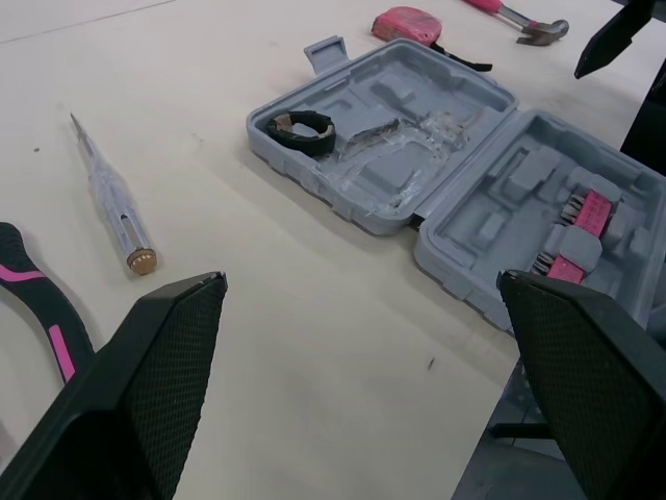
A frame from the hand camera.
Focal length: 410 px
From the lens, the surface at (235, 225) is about 22.5 cm away.
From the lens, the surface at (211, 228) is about 22.1 cm away.
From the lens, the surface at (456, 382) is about 19.0 cm away.
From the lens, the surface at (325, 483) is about 15.7 cm away.
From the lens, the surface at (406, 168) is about 26.6 cm away.
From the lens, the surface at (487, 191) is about 25.9 cm away.
